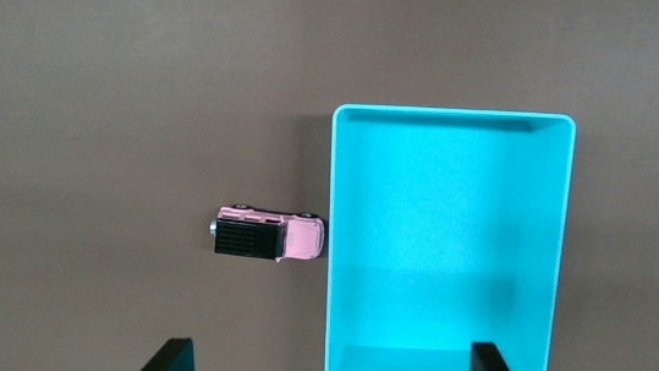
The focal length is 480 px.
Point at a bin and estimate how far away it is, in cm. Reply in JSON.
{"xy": [450, 112], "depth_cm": 43.8}
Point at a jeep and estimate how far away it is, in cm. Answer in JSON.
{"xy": [269, 235], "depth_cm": 53.2}
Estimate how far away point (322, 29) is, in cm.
53.8
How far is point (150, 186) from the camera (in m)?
0.566
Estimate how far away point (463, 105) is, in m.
0.553
